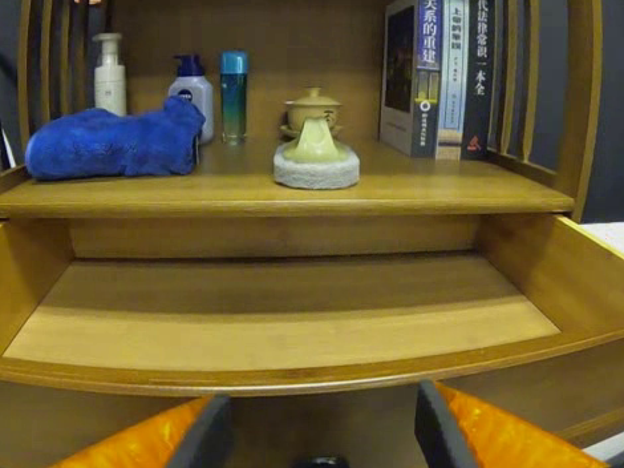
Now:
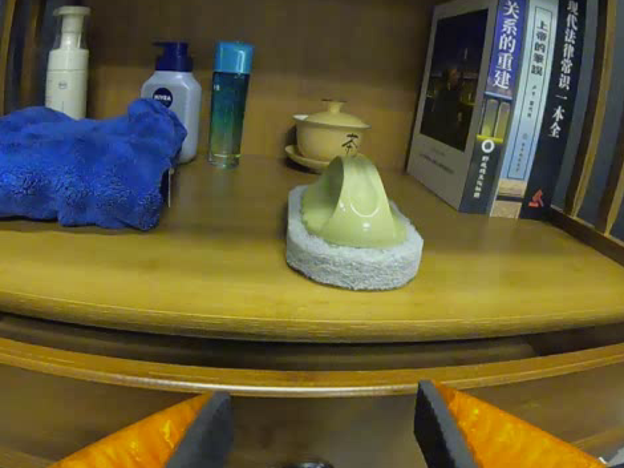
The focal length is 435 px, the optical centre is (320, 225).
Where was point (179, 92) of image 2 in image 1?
[197, 91]
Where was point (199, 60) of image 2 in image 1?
[208, 67]
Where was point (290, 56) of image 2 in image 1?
[277, 57]
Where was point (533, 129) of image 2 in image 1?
[460, 90]
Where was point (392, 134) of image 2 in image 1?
[364, 110]
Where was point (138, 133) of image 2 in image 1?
[174, 116]
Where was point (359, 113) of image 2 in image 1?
[334, 95]
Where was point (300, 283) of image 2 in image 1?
[282, 189]
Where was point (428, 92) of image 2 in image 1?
[387, 74]
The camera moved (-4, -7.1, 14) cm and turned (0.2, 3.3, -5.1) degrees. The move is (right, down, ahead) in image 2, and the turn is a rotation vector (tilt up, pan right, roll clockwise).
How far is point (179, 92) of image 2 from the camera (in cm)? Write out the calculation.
Same point in image 1: (197, 91)
Lens distortion: too large to triangulate
Estimated depth ≈ 39.2 cm
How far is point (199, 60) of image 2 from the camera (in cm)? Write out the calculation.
Same point in image 1: (208, 67)
Lens distortion: too large to triangulate
Estimated depth ≈ 45.2 cm
